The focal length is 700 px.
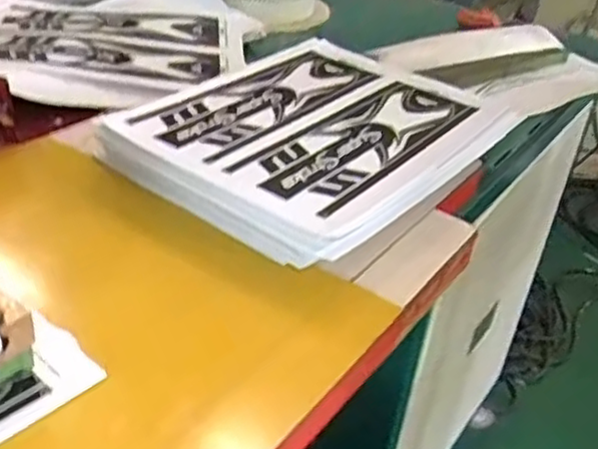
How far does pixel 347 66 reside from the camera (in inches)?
28.93

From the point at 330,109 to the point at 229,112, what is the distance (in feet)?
0.298

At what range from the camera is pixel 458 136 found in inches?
24.09

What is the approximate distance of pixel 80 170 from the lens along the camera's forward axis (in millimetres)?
600

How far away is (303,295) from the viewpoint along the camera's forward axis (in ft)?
1.582

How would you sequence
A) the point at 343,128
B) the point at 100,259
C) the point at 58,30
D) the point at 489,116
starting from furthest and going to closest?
the point at 58,30
the point at 489,116
the point at 343,128
the point at 100,259

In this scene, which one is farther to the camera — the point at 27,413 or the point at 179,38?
the point at 179,38

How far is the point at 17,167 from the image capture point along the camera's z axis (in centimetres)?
59.9

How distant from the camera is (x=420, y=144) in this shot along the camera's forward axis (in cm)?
57.6

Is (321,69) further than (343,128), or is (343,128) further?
(321,69)

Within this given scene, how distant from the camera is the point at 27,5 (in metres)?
0.897

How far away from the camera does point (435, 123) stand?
62.5 cm

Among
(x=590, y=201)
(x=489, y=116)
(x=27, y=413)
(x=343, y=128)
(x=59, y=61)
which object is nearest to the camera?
(x=27, y=413)

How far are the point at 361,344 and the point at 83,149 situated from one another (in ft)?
1.092

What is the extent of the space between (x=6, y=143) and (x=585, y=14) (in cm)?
211.6

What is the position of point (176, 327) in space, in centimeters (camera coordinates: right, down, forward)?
(-8.2, 6.9, 46.3)

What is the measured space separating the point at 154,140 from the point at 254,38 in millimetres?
444

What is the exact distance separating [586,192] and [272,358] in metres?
2.055

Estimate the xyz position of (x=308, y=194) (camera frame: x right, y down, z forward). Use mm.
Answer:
(6, -21, 503)

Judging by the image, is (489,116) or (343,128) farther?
(489,116)

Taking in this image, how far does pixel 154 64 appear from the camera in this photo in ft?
2.602

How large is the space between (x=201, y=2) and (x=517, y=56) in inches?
17.35

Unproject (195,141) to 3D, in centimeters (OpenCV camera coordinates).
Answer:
(-8.4, -6.7, 56.0)
